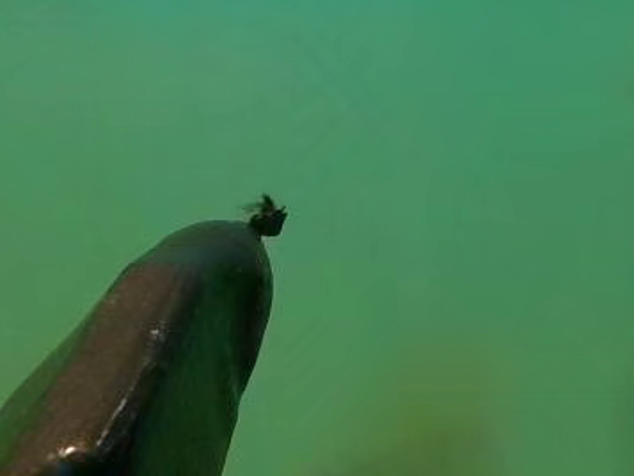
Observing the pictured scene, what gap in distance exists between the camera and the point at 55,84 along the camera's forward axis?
0.146 meters

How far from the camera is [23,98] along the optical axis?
0.145 meters

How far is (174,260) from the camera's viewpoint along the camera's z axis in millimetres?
82

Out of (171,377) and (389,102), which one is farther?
(389,102)

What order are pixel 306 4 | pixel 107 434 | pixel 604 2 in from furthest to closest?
pixel 604 2 → pixel 306 4 → pixel 107 434

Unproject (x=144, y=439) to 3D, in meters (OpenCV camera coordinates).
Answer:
(-0.014, 0.017, 0.065)

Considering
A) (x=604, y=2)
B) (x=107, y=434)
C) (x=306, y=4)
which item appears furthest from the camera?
(x=604, y=2)

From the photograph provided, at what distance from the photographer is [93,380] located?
6.6 cm

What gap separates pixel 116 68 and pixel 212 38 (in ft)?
0.066

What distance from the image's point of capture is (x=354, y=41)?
0.161 meters

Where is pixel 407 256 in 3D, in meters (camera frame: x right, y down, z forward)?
(0.021, 0.004, 0.169)

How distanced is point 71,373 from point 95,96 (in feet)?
0.306

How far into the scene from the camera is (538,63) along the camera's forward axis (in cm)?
17.6

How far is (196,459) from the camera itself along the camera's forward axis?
7.8 centimetres

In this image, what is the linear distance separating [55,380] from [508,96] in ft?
0.450

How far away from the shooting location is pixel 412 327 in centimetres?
17.0

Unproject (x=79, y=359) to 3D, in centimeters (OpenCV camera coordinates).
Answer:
(-2.1, 1.1, 6.8)

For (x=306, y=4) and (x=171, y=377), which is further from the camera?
(x=306, y=4)

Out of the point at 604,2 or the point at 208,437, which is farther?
the point at 604,2

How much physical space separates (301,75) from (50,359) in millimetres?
101

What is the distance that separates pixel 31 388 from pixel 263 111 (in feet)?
0.323

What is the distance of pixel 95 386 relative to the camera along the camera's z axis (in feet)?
0.215
